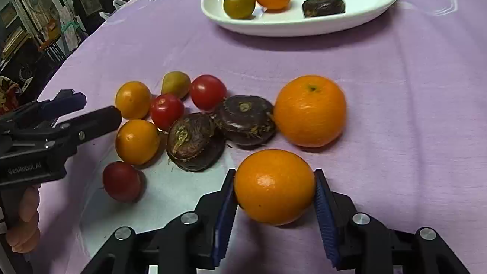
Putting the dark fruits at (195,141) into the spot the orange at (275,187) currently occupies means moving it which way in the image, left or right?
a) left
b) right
b
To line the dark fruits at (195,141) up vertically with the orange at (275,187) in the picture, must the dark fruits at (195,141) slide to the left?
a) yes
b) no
b
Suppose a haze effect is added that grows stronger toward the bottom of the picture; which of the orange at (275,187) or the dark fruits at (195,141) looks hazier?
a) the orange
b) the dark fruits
a
